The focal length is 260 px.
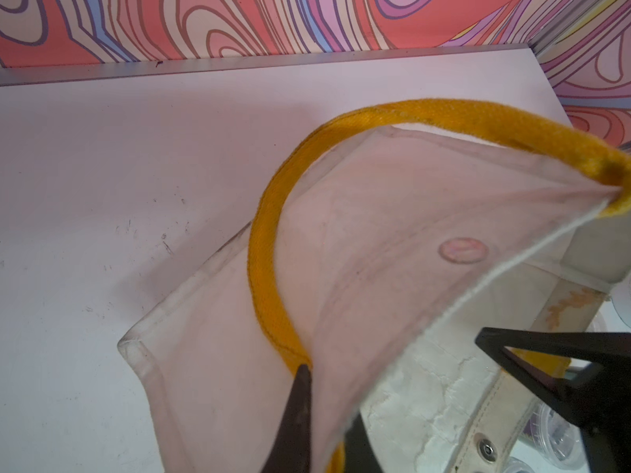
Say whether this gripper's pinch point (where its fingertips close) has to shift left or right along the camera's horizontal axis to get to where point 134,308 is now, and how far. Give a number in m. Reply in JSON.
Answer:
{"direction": "left", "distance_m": 0.184}

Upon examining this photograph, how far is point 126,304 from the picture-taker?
26.8 centimetres

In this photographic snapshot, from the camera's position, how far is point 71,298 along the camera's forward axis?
10.11 inches

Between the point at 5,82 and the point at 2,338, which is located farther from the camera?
the point at 5,82

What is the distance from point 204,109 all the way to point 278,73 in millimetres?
126

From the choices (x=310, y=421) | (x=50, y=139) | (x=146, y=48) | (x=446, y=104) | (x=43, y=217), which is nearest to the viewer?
(x=310, y=421)

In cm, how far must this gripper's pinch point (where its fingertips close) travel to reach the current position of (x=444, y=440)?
21.4

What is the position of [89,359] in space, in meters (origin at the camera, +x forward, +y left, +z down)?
(0.249, 0.214, 0.109)

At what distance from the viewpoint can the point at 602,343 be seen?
157mm

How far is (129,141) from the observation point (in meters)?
0.310

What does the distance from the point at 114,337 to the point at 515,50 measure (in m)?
0.872

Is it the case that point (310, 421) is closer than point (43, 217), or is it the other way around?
point (310, 421)

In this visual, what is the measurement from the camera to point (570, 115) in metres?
0.630

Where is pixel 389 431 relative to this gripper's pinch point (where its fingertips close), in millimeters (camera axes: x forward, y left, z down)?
(138, -66, 111)

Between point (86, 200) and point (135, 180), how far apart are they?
1.99 inches

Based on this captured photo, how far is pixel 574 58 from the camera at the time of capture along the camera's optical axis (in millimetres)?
598

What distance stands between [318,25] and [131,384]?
50.3cm

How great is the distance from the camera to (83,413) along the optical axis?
239 mm

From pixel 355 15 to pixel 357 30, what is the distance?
0.026 m

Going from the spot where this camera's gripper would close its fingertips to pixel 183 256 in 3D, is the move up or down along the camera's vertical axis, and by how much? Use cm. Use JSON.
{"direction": "up", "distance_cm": 2.9}

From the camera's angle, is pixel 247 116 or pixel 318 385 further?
pixel 247 116

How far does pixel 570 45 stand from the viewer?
598 millimetres

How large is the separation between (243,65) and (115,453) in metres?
0.455

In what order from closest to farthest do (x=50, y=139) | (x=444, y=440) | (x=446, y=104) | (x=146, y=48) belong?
(x=446, y=104), (x=444, y=440), (x=50, y=139), (x=146, y=48)

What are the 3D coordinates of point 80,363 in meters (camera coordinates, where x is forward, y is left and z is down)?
(0.247, 0.220, 0.111)

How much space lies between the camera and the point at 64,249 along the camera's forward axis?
0.265 meters

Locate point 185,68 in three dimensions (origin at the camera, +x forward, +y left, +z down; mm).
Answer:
(365, 181, -220)
